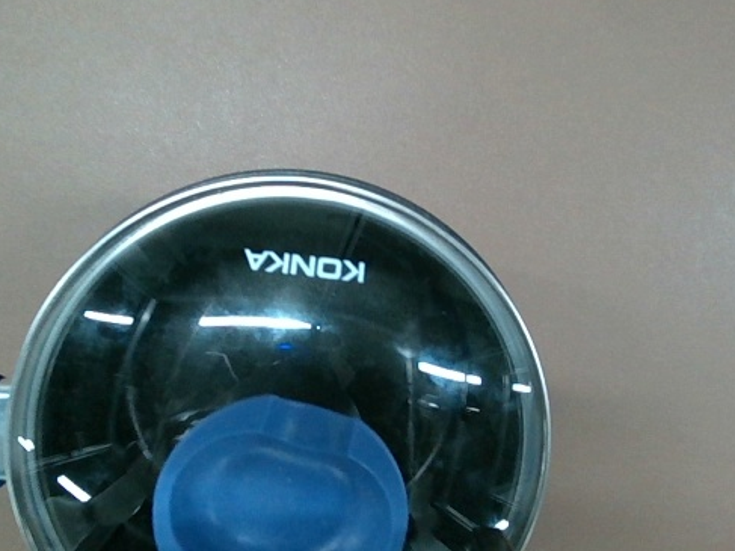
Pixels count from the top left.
Input: The lid at pixel (267, 316) within 10 centimetres of the fingers' ends?
Output: yes
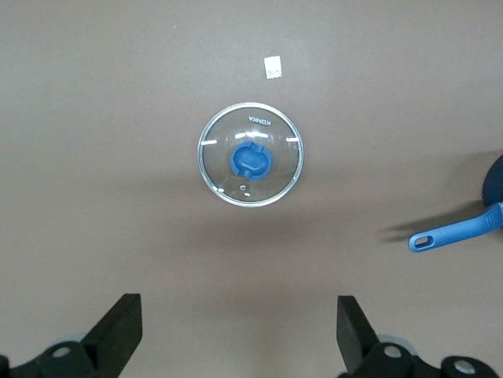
Input: The small white scrap at pixel (273, 67) within 33 centimetres of the fingers' ends?
Output: no
